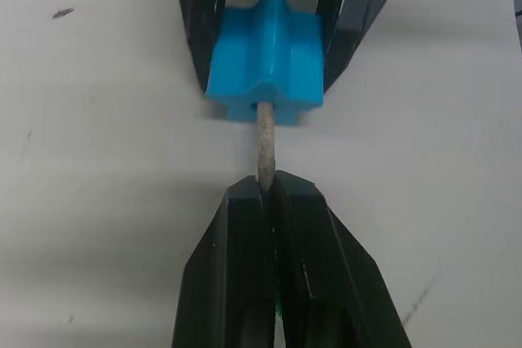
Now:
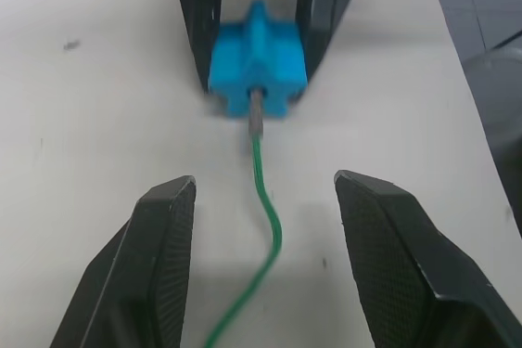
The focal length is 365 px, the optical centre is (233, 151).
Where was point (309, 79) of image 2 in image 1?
[327, 90]
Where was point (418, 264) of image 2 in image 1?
on the gripper
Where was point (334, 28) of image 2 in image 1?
[366, 28]
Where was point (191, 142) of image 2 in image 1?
[189, 148]
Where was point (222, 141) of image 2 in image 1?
[225, 149]
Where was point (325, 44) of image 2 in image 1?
[354, 46]
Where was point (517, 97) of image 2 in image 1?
out of view
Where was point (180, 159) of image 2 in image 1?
[176, 168]
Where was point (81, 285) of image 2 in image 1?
on the gripper
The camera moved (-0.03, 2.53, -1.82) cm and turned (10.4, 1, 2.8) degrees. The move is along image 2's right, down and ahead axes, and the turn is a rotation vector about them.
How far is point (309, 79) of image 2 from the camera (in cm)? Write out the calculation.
In image 1: (327, 90)
Lens distortion: small
With the camera's turn undone = (327, 90) rotated by (-10.4, -1, -2.8) degrees = (317, 153)
Disparity in y = 153 - 79 = 74 px
Pixels from centre = 153 - 151 = 2 px
Depth = (focal length · move down - pixels from centre · move ahead) / disparity = (365 · 2.53 - 2 · (-1.82)) / 74 = (923.45 - (-3.64)) / 74 = 927.09 / 74 = 12.5 cm
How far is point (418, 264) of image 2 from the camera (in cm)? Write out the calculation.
In image 1: it moves with the camera, so can't triangulate
Estimated depth ≈ 5.9 cm
